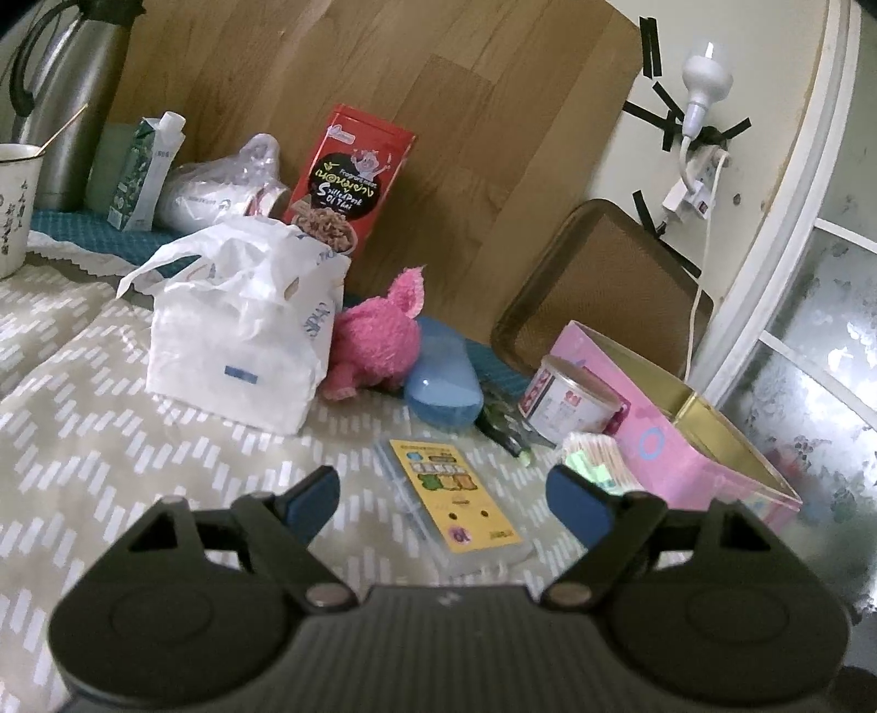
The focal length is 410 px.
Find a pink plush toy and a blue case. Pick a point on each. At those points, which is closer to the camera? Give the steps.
Pink plush toy: at (381, 340), depth: about 23.9 cm
Blue case: at (444, 379), depth: about 26.5 cm
Depths: 23.9 < 26.5
Closer: pink plush toy
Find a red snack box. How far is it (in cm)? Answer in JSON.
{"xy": [346, 181], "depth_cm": 33.8}
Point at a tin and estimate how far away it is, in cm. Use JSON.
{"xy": [570, 401], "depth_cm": 32.2}
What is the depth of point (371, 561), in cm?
15.1
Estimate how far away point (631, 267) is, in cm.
54.8
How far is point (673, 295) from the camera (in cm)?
57.9
